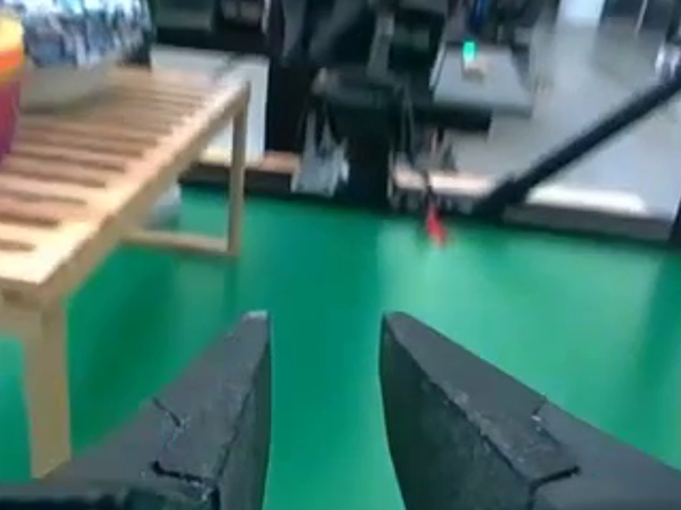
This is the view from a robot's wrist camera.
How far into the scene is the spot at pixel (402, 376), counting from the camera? 3.7 inches
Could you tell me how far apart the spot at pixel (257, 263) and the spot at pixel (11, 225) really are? 15.2 inches
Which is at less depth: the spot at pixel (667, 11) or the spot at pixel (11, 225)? the spot at pixel (11, 225)
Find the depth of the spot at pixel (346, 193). 32.3 inches
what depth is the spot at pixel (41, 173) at 13.6 inches
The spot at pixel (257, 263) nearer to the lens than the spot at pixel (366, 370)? no
